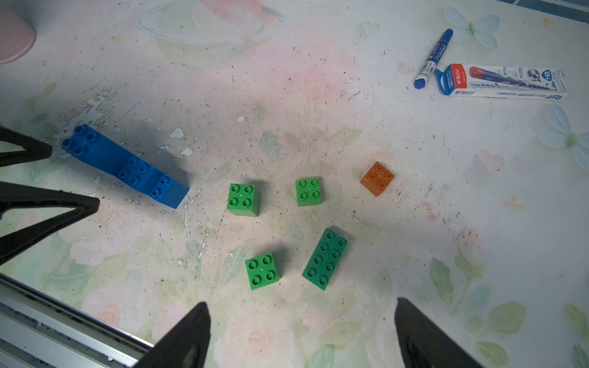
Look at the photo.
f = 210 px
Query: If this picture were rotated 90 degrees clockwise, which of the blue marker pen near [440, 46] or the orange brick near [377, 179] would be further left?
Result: the orange brick
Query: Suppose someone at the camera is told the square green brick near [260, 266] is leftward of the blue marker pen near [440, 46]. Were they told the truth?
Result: yes
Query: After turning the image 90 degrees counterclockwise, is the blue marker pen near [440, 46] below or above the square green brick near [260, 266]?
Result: above
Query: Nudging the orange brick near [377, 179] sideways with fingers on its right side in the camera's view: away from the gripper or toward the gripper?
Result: toward the gripper
